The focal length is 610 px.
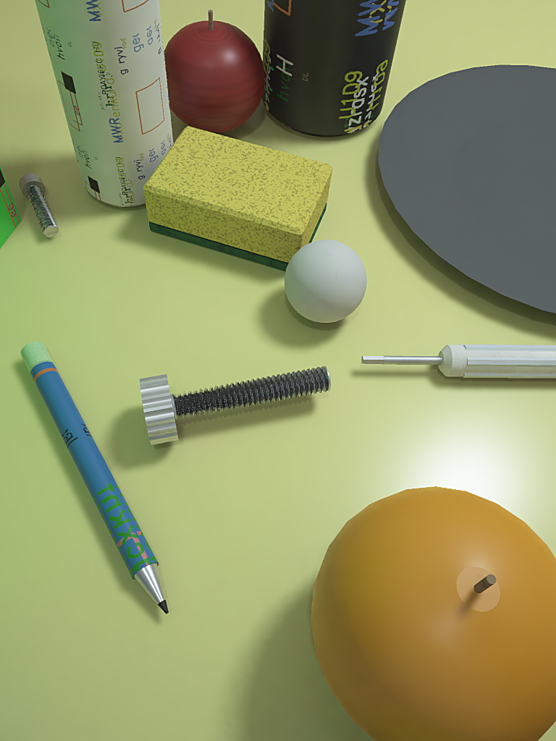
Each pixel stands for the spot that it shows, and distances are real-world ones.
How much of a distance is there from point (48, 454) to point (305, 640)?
5.14 inches

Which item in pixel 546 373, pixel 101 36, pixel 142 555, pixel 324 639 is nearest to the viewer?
pixel 324 639

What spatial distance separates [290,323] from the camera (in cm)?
30.6

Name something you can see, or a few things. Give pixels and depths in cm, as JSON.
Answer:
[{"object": "ball", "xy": [325, 281], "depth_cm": 27.6}]

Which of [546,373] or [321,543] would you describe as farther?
[546,373]

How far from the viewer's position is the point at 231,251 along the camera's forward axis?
325 millimetres

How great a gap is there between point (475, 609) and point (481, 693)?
0.02 m

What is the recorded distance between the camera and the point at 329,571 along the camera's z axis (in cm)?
18.8

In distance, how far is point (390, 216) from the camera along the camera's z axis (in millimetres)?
352

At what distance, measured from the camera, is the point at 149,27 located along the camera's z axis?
270mm

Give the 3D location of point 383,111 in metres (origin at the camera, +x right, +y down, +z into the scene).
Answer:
(0.070, -0.172, 0.406)

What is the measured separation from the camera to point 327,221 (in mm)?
347

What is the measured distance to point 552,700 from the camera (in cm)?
16.4

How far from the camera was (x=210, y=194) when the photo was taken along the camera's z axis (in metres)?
0.31

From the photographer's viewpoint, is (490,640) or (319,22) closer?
(490,640)

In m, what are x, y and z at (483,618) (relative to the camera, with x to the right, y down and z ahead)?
(0.054, 0.066, 0.162)

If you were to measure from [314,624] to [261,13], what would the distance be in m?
0.45

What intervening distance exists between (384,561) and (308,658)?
73 mm
